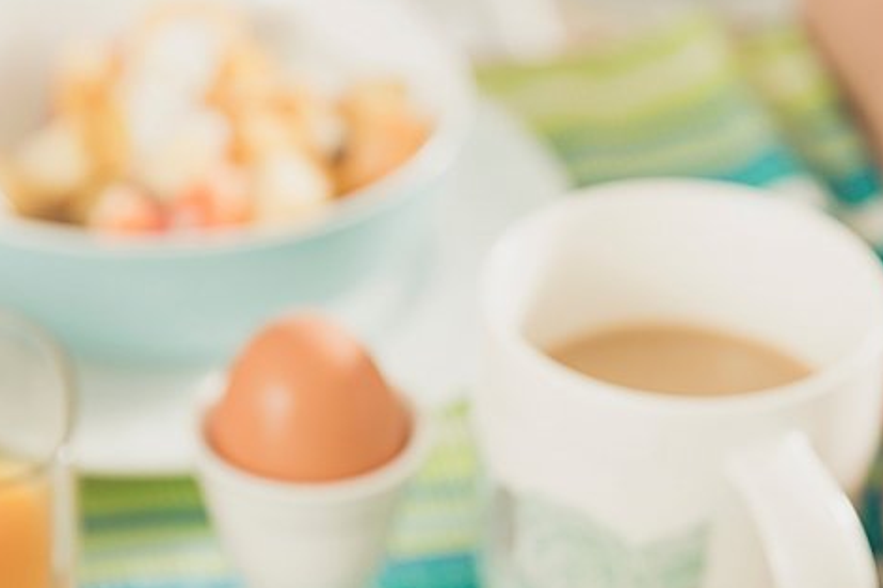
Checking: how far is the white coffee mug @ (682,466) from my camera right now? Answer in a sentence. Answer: The distance between the lens and the white coffee mug @ (682,466) is 63.2 centimeters.
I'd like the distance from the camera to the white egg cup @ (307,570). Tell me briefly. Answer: The white egg cup @ (307,570) sits 67.0 centimeters from the camera.
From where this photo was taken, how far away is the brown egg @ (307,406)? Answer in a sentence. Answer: Looking through the camera, the brown egg @ (307,406) is about 65.4 centimeters away.
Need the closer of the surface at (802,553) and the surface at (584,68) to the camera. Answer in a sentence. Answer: Out of the surface at (802,553) and the surface at (584,68), closest to the camera is the surface at (802,553).
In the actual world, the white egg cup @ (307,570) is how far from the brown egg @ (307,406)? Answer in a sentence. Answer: The vector from the white egg cup @ (307,570) to the brown egg @ (307,406) has a length of 4.0 centimeters.
